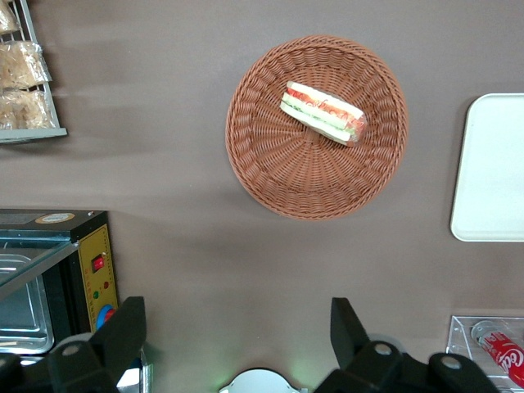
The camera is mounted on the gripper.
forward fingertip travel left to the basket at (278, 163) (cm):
42.4
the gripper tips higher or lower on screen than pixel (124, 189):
lower
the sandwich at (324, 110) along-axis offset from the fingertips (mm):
326
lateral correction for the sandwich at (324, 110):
right
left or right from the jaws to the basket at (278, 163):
right
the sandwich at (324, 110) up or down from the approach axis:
up
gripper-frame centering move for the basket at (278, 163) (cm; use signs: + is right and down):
4.1, -5.0
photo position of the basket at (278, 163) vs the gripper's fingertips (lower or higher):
higher
